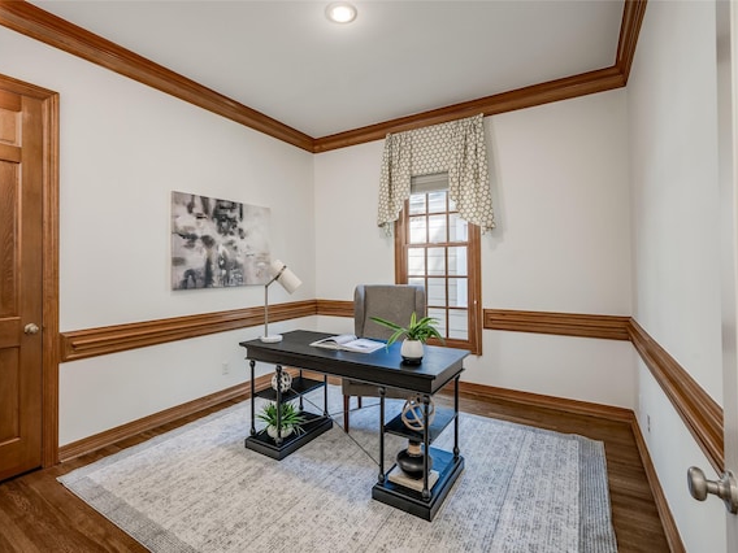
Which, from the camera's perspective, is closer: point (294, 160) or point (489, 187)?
point (489, 187)

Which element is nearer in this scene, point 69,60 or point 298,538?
point 298,538

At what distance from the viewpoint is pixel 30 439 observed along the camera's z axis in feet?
7.50

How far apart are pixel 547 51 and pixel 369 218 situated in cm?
221

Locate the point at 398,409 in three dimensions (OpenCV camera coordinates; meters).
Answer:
(0.25, 1.13, 3.22)

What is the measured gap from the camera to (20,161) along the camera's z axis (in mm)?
2254

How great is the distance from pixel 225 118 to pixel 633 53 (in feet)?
10.7

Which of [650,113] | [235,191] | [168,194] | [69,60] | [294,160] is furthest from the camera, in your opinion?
[294,160]

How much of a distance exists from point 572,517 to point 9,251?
11.2ft

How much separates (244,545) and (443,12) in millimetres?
3060

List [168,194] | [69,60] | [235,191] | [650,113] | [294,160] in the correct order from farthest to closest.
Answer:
[294,160]
[235,191]
[168,194]
[69,60]
[650,113]

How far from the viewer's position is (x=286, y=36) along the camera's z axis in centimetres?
254

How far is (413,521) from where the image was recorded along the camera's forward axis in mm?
1835

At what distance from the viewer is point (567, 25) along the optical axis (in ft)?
8.02

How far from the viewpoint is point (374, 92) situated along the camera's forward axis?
132 inches

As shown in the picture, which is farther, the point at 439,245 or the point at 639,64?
the point at 439,245

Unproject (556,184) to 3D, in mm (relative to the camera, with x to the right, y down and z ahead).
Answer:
(1618, -791, 3260)

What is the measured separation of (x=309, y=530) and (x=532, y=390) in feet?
7.72

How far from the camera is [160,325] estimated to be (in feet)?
9.67

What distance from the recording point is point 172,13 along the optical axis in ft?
7.54

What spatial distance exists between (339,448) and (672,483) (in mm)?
1791

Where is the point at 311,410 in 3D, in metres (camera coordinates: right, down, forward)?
(-0.50, 1.17, 3.28)

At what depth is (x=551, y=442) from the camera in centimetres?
263
